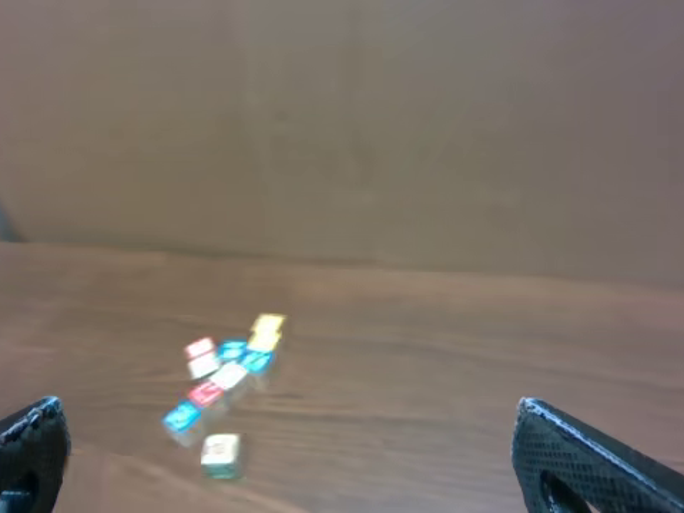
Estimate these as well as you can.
gripper advance to level with the block near x=221, y=455 (cm)	25
the block near x=221, y=455 left/right of gripper	left
